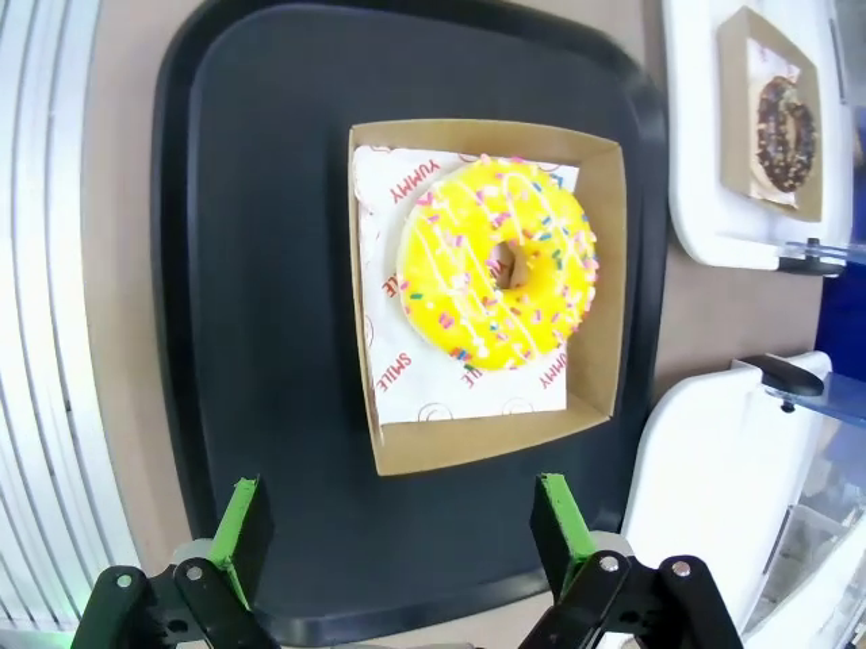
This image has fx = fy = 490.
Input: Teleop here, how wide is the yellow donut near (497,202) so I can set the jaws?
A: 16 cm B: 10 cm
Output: B
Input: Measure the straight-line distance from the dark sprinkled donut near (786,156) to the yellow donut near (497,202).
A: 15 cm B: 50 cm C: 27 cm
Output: C
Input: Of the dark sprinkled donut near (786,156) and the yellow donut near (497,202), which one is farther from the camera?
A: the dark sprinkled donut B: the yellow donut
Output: A
